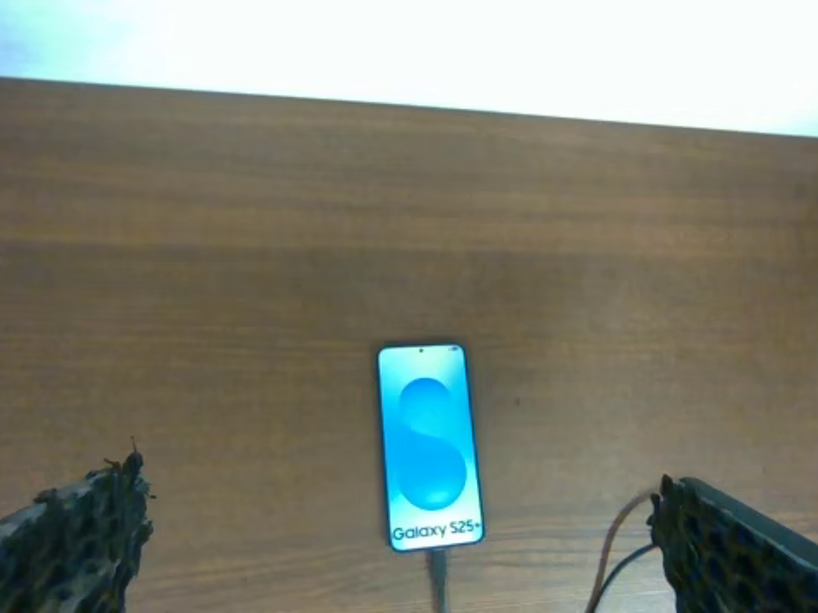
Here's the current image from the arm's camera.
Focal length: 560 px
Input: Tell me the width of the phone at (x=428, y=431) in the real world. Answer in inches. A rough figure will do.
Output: 3 inches.
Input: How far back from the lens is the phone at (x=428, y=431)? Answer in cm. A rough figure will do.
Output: 45 centimeters.
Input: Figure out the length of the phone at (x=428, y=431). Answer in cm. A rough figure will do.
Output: 16 centimeters.
